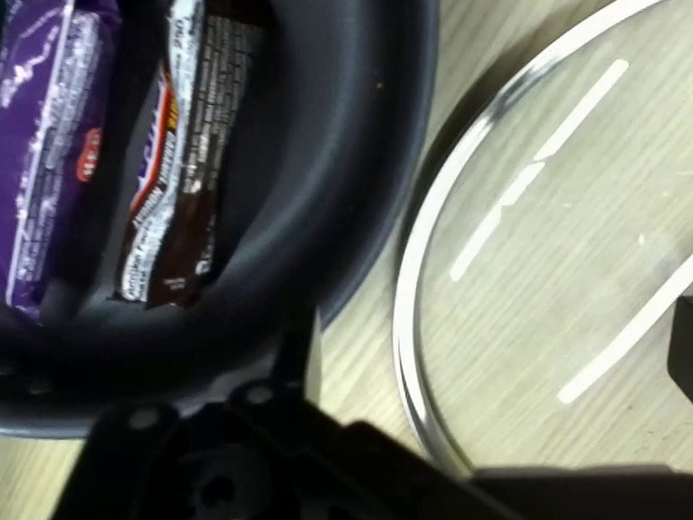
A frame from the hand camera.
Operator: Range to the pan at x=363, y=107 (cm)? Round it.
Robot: 22
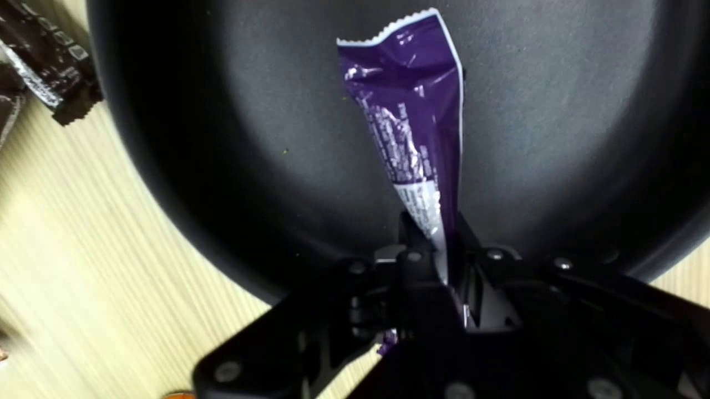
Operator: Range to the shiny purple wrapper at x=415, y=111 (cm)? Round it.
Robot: 13
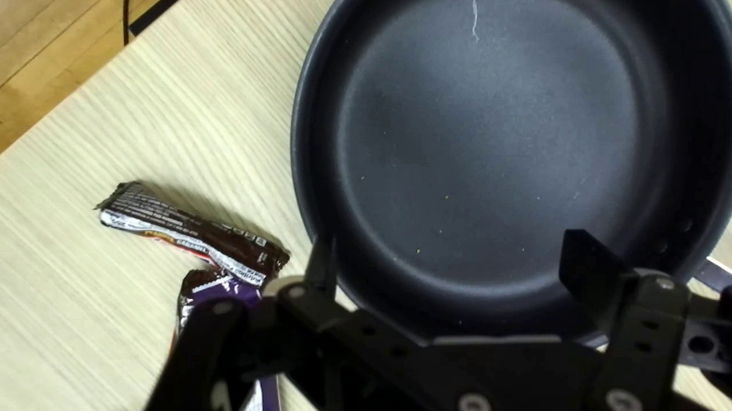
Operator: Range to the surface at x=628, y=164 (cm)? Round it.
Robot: 31
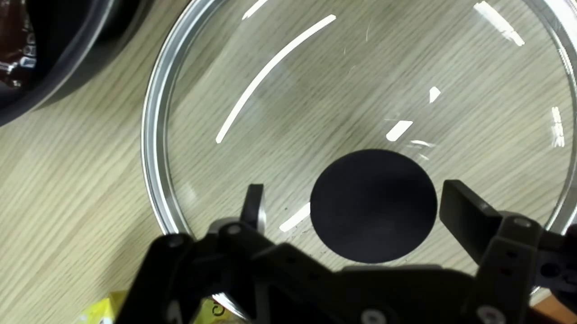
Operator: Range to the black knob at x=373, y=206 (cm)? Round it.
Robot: 15
